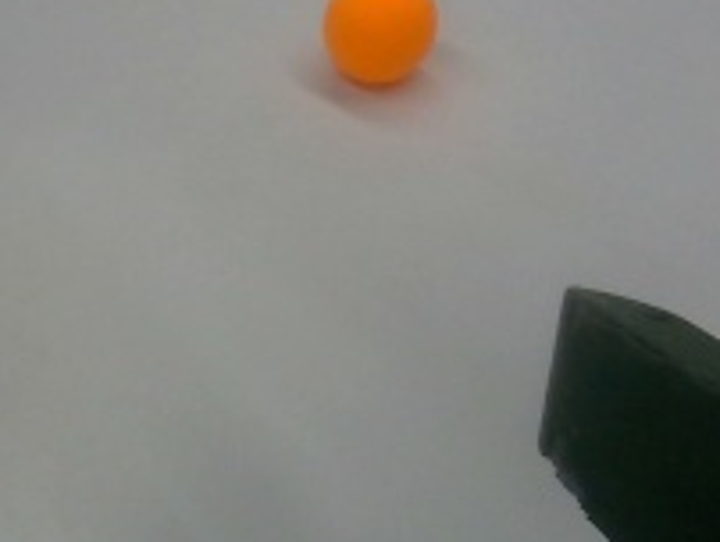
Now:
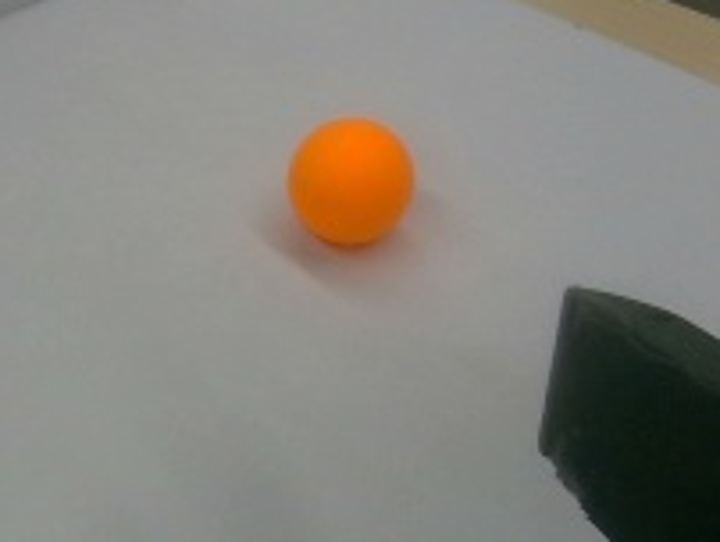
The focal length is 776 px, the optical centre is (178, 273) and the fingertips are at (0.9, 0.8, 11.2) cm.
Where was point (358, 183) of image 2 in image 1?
[386, 26]
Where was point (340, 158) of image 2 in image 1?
[370, 3]
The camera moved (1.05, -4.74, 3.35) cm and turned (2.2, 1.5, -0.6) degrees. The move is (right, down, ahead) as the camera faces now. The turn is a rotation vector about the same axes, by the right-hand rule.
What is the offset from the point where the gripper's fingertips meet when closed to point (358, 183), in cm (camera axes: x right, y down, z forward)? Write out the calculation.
Same point in image 1: (386, 26)
Lens distortion: small
With the camera's turn undone = (386, 26) rotated by (-2.2, -1.5, 0.6) degrees = (365, 62)
Disparity in y = 62 - 183 = -121 px
Pixels from centre = 62 - 273 = -211 px
Depth = (focal length × move down - pixels from centre × move ahead) / disparity = (776 × (-4.74) - (-211) × 3.35) / (-121) = (-3678.24 - (-706.85)) / (-121) = -2971.39 / (-121) = 24.6 cm
Right of the camera = (x - centre x) × depth / focal length = (358 - 178) × 24.6 / 776 = 5.7 cm
Down from the camera = (y - centre y) × depth / focal length = (183 - 273) × 24.6 / 776 = -2.9 cm
Offset = (right, down, depth) - fingertips = (5.7, -2.9, 24.6) - (0.9, 0.8, 11.2) = (4.8, -3.7, 13.4) cm
Between the fingers? no
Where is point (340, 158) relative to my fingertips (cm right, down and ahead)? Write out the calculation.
Same point in image 1: (370, 3)
Lens distortion: small
With the camera's turn undone = (370, 3) rotated by (-2.2, -1.5, 0.6) degrees = (349, 39)
Disparity in y = 39 - 158 = -119 px
Pixels from centre = 39 - 273 = -234 px
Depth = (focal length × move down - pixels from centre × move ahead) / disparity = (776 × (-4.74) - (-234) × 3.35) / (-119) = (-3678.24 - (-783.9)) / (-119) = -2894.34 / (-119) = 24.3 cm
Right of the camera = (x - centre x) × depth / focal length = (340 - 178) × 24.3 / 776 = 5.1 cm
Down from the camera = (y - centre y) × depth / focal length = (158 - 273) × 24.3 / 776 = -3.6 cm
Offset = (right, down, depth) - fingertips = (5.1, -3.6, 24.3) - (0.9, 0.8, 11.2) = (4.2, -4.4, 13.1) cm
Between the fingers? no
